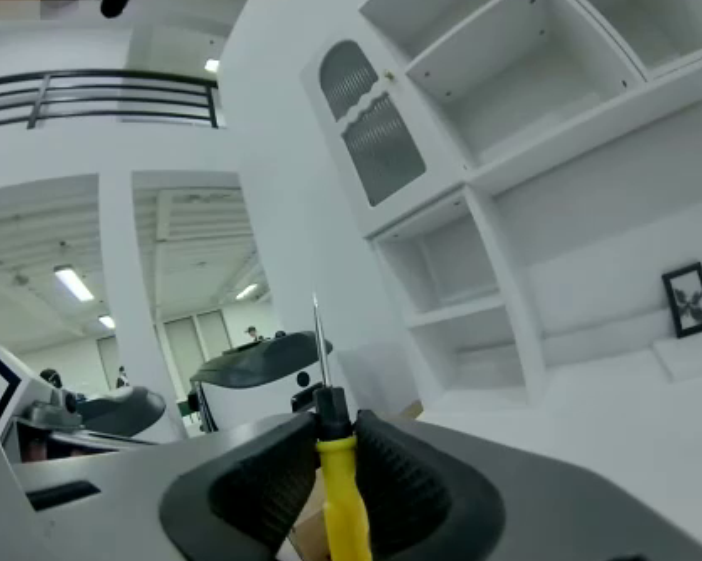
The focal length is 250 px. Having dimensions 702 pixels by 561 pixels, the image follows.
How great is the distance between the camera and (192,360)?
4807 mm

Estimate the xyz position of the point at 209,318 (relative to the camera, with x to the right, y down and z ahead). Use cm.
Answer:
(-324.9, 86.6, 525.2)

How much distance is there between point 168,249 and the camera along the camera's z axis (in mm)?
2950

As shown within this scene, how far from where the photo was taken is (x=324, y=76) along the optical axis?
0.725 metres

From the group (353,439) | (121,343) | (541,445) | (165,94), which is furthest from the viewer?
(165,94)

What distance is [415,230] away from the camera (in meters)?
0.756

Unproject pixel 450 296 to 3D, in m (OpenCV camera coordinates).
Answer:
(0.341, 0.053, 0.834)

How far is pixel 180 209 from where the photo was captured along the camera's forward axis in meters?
2.353

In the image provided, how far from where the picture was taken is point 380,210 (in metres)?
0.668

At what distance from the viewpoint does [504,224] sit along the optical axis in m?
0.689

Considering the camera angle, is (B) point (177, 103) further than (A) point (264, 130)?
Yes

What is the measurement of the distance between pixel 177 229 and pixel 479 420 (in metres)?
3.351

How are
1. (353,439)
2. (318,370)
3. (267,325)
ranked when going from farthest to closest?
(267,325), (318,370), (353,439)

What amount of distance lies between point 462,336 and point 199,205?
9.243 ft

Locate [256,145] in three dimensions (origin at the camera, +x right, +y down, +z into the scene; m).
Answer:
(-0.707, -1.031, 1.709)

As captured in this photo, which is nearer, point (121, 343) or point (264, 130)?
point (121, 343)

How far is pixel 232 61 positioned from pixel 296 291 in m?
2.419

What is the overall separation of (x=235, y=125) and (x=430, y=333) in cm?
235.0

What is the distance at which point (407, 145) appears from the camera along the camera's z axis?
58.1cm

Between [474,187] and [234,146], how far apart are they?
223.6 centimetres

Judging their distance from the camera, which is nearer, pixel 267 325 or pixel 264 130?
pixel 264 130

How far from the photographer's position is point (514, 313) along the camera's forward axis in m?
0.492

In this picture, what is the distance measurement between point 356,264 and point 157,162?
174.7 cm
